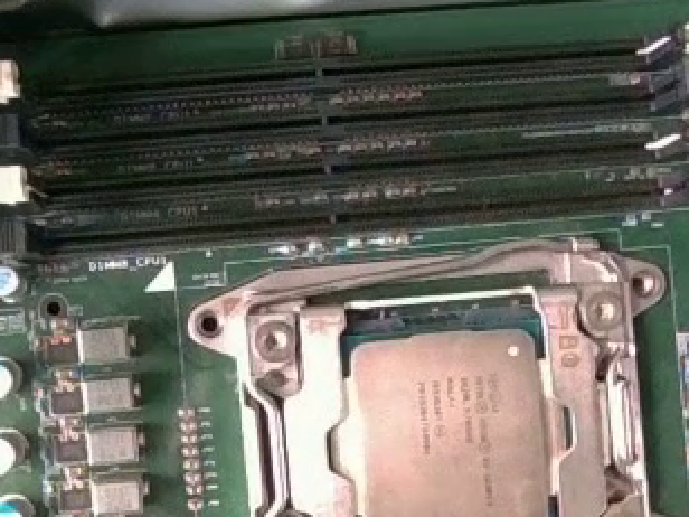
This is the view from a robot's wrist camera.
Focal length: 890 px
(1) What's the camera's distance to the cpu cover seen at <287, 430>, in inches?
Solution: 7.0 inches.
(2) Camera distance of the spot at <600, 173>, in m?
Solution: 0.195 metres.
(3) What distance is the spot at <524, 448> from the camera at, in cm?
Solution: 18.2 centimetres.
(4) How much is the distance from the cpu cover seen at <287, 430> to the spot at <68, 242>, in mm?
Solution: 59 millimetres.
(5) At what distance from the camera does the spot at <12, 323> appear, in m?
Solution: 0.180 metres.
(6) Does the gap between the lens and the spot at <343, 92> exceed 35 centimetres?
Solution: No.
